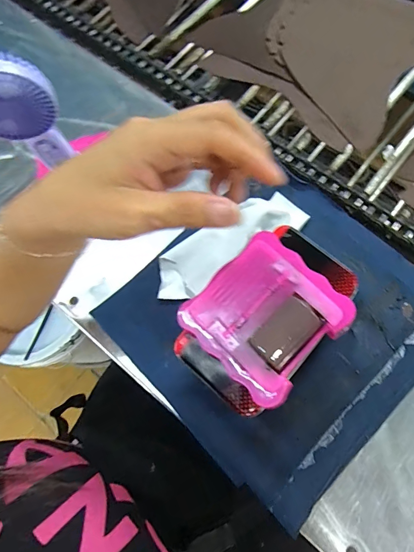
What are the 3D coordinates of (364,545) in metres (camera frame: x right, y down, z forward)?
(0.154, 0.258, 0.333)

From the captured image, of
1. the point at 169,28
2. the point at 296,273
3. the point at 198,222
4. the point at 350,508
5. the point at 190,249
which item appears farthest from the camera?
the point at 169,28

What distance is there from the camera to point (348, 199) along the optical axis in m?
0.454

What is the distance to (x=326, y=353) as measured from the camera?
15.13 inches

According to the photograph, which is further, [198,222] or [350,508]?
[350,508]

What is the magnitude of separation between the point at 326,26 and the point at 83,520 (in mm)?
649

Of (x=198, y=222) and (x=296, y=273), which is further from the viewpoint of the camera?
(x=296, y=273)

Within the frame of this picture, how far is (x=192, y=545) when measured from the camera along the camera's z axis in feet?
1.200

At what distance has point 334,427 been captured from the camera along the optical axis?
364 millimetres

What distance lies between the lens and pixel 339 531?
34.1 centimetres

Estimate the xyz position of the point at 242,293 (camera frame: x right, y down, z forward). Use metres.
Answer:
(0.033, 0.014, 0.295)

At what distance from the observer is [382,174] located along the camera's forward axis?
0.454 meters

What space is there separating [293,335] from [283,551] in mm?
388

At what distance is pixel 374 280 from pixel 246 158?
27.7 centimetres

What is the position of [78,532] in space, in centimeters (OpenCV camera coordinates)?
(-7.1, 15.1, 23.6)

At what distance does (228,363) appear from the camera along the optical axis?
284mm

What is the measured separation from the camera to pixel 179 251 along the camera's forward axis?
1.475 feet

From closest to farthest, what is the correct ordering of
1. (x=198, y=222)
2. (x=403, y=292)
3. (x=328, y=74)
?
(x=198, y=222) → (x=403, y=292) → (x=328, y=74)

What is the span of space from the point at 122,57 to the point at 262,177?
0.534m

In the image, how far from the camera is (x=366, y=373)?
369mm

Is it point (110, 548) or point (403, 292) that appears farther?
point (403, 292)

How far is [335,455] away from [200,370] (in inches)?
6.78

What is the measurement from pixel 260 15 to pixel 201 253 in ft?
1.340
